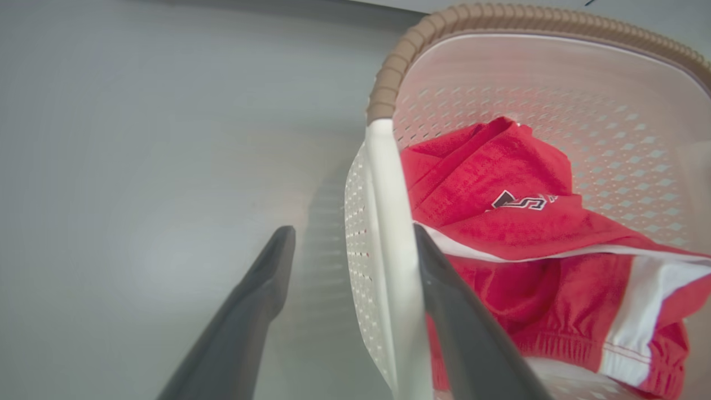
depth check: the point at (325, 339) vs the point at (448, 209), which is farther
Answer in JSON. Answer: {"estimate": "point at (325, 339)"}
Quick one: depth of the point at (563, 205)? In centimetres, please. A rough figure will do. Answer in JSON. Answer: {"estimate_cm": 18}
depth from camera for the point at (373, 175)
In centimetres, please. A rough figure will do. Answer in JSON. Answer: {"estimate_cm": 9}
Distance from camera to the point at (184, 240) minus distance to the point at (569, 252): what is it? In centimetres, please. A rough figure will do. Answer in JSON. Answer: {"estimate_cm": 7}
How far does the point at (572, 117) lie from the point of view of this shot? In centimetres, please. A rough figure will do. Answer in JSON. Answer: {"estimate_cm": 22}
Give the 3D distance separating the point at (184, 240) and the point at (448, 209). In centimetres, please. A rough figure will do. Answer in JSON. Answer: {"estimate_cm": 21}
